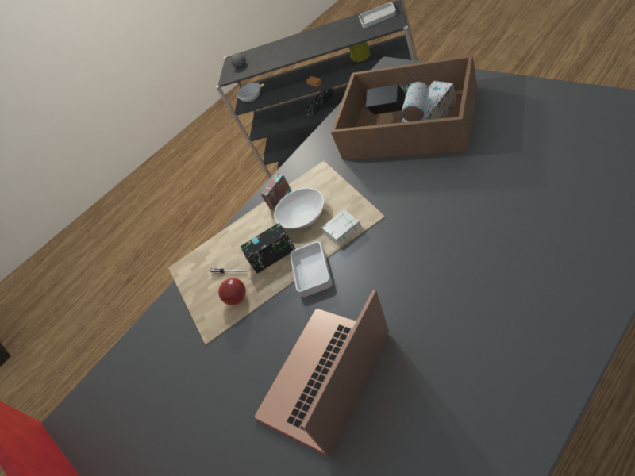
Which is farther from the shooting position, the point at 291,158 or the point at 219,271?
the point at 291,158

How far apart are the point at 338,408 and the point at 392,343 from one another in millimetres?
225

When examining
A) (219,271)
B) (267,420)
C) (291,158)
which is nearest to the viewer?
(267,420)

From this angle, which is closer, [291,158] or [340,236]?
[340,236]

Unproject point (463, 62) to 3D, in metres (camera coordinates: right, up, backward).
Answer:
(0.455, 0.550, -1.639)

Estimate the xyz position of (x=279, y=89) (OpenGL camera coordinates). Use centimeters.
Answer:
(-18.4, 71.1, -250.5)

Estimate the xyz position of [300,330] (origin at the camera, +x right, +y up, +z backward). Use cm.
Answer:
(-4.4, -23.8, -134.7)

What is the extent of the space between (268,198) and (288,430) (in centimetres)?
71.6

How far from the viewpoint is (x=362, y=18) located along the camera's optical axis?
2306 millimetres

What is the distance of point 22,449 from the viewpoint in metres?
1.176

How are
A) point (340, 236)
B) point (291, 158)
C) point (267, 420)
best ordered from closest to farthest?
1. point (267, 420)
2. point (340, 236)
3. point (291, 158)

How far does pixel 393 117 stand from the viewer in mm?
1756

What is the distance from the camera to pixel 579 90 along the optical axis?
1539 mm

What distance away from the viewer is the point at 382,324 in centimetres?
119.2

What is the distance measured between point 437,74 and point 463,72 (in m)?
0.080

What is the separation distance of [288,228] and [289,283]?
17.8cm

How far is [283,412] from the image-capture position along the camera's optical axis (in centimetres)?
120.6

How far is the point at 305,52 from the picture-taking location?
90.47 inches

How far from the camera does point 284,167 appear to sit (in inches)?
70.58

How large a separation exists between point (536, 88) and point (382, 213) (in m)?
0.633

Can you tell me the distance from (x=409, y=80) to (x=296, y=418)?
114.4cm

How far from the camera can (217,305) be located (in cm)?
149.8
